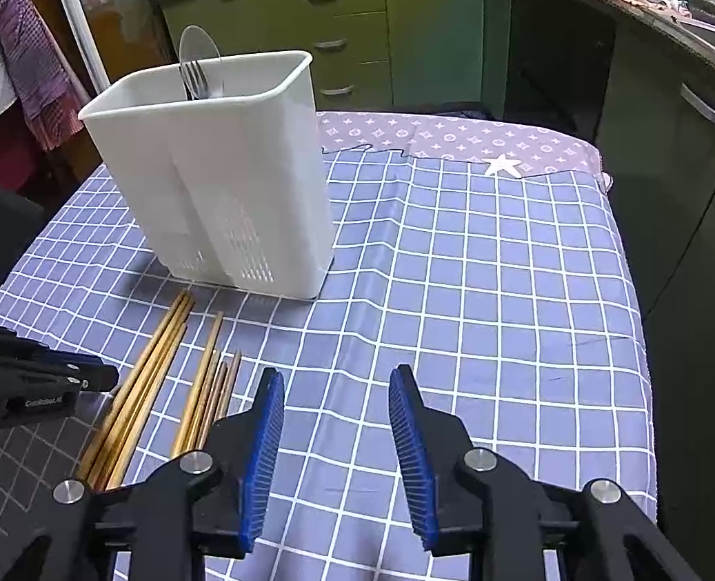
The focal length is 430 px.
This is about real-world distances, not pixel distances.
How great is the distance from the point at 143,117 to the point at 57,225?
0.314 meters

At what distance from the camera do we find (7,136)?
0.977 meters

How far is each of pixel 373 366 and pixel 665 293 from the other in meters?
0.754

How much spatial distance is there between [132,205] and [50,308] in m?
0.159

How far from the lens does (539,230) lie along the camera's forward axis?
1.075 feet

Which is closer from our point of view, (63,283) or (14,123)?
(63,283)

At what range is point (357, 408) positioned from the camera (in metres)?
0.247

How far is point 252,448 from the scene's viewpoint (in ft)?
0.280

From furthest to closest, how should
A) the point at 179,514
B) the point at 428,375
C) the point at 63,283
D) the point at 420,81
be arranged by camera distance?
the point at 420,81 > the point at 63,283 > the point at 428,375 > the point at 179,514

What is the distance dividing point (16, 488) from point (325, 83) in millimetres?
1761

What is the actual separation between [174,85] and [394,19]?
152.6cm

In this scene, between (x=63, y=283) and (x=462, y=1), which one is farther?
(x=462, y=1)

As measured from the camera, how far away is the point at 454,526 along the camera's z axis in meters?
0.067

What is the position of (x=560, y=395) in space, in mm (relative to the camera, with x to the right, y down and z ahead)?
(127, 65, 237)

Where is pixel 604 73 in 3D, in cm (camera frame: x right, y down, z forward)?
(57.6, -48.8, 76.2)

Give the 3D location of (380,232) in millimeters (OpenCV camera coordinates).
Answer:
(19, -46, 336)

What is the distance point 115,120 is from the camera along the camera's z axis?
0.200 metres

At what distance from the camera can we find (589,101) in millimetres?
870

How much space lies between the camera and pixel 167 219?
10.40 inches

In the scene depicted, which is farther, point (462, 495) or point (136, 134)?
point (136, 134)

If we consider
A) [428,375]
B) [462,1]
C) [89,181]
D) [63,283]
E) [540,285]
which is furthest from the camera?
[462,1]

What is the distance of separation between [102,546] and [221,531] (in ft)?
0.081

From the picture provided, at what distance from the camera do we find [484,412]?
23.7 centimetres
